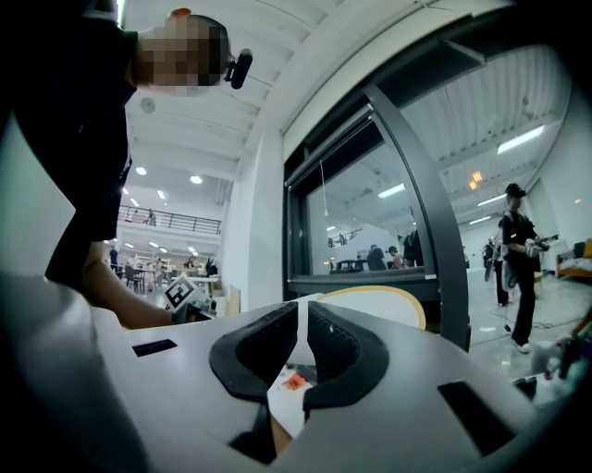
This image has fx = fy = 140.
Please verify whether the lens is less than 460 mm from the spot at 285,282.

no

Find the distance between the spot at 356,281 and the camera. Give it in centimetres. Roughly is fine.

52 cm

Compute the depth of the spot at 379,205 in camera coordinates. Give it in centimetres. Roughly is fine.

63 cm

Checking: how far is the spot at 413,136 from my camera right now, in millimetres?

347 mm

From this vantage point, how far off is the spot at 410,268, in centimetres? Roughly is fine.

38 cm

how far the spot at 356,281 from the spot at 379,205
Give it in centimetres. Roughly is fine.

39 cm

